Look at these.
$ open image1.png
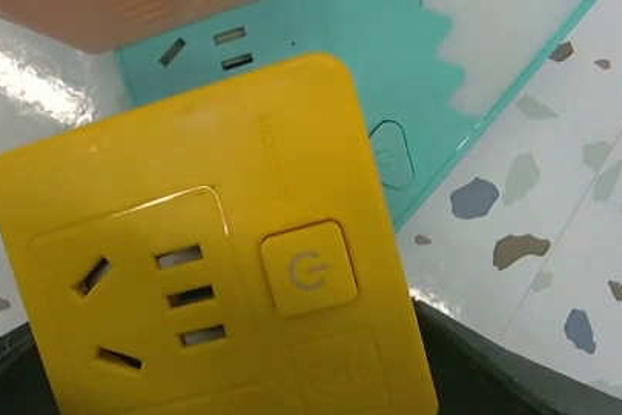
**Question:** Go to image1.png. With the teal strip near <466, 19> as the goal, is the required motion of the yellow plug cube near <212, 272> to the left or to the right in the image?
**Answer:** right

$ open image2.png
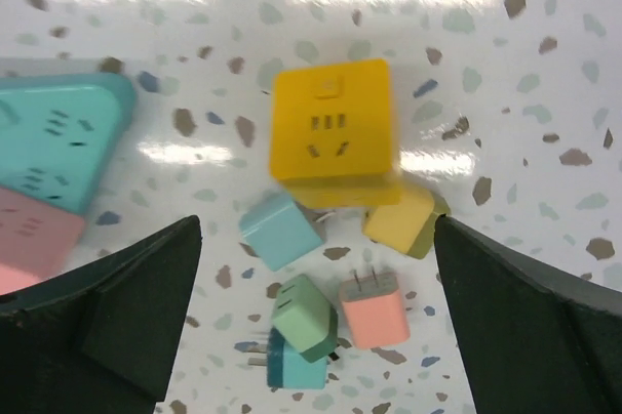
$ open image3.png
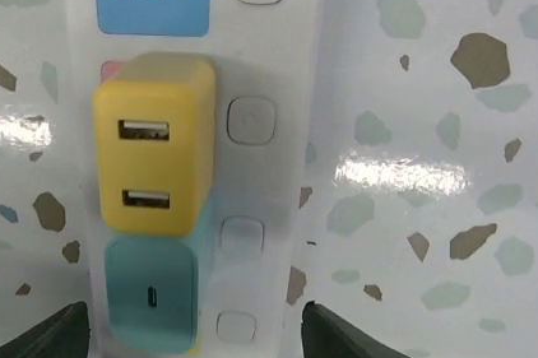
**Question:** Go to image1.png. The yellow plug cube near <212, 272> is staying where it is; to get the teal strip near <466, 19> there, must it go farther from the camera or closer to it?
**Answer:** closer

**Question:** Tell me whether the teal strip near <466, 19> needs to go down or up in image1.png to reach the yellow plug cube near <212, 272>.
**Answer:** down

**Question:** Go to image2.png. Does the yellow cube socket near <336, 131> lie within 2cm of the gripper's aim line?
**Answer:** Yes.

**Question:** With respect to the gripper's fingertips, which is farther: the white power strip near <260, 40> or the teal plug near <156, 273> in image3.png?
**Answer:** white power strip

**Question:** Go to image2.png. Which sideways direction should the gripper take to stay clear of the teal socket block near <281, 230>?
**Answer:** right

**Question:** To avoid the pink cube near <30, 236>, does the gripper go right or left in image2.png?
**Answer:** right

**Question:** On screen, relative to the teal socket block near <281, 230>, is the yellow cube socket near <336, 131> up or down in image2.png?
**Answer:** up

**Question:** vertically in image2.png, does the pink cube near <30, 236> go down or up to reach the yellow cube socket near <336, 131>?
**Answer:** up

